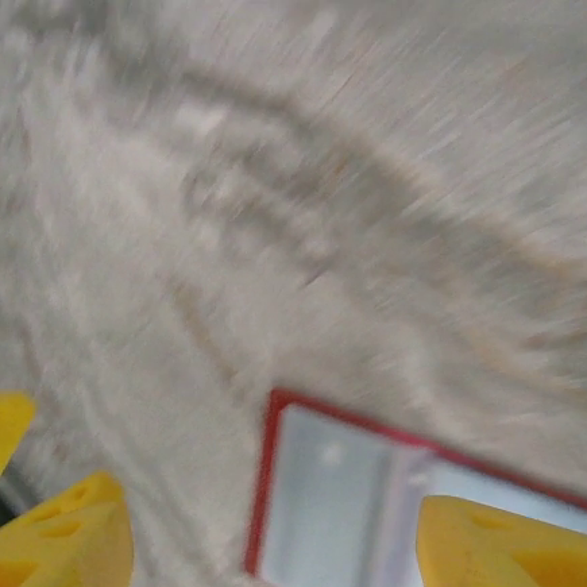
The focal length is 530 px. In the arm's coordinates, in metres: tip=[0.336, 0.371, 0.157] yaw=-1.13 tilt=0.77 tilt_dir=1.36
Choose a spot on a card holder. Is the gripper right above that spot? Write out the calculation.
Card holder: pixel (348, 513)
Going straight down, the gripper lands at: (489, 410)
Gap right in the image ≈ -0.064 m
Gap up in the image ≈ -0.054 m
Image right, in the arm's axes = (cos(yaw), sin(yaw)) = (cos(-1.13), sin(-1.13)) = (0.427, -0.904)
Image up, in the arm's axes = (-sin(yaw), cos(yaw)) = (0.904, 0.427)
Move = gap right · image right + gap up · image up = -0.064 · (0.427, -0.904) + (-0.054) · (0.904, 0.427) = (-0.076, 0.035) m
Target = tip + move = (0.336, 0.371) + (-0.076, 0.035) = (0.260, 0.406) m
Length of the move = √((-0.076)² + 0.035²) = 0.084 m
Lined up (within 0.02 m)? 0.084 ≥ 0.02, so no
